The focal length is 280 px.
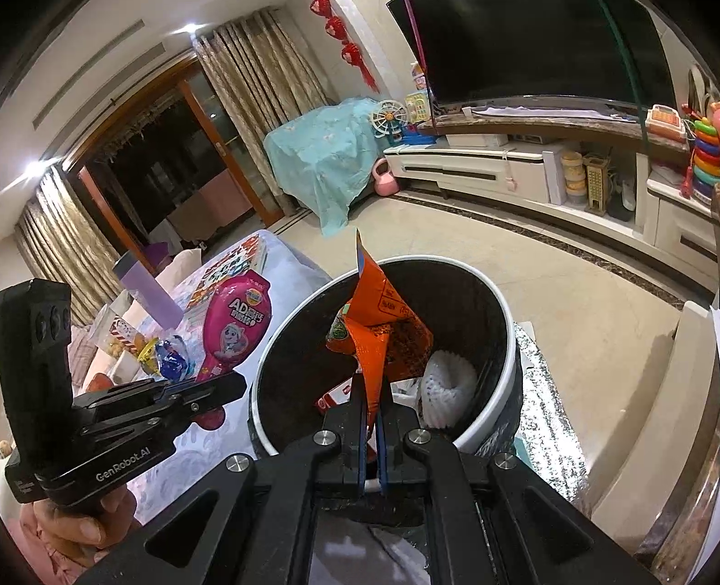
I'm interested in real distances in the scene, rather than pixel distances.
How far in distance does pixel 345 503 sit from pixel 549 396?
0.397 m

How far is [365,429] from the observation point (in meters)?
0.084

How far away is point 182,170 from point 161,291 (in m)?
3.370

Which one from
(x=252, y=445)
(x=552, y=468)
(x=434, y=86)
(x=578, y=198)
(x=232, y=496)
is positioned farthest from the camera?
(x=434, y=86)

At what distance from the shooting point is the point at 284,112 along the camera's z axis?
2.212m

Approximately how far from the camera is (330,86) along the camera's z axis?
2.243m

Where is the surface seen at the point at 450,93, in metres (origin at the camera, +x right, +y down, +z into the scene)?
(0.435, -0.996, 1.083)

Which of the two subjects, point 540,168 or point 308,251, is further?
point 308,251

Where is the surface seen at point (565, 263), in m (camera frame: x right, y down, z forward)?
(0.703, -0.113, 0.774)

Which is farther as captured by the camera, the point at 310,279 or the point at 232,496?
the point at 310,279

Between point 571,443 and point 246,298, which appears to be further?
point 571,443

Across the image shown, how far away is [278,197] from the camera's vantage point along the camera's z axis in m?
2.525

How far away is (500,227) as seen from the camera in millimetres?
1079

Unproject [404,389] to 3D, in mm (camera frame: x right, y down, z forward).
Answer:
(47, 103, 284)

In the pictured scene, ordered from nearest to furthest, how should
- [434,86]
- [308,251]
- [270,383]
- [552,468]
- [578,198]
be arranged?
[270,383] → [552,468] → [578,198] → [434,86] → [308,251]

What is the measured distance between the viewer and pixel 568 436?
28.9 centimetres

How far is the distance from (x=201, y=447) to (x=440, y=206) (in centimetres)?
151.1

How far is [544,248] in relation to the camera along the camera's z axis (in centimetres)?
87.1

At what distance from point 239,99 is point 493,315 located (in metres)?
2.792

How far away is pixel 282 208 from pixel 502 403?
2771 millimetres

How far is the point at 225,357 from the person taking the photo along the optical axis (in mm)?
155

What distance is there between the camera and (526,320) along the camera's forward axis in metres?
0.710

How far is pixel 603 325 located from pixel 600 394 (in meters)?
0.217
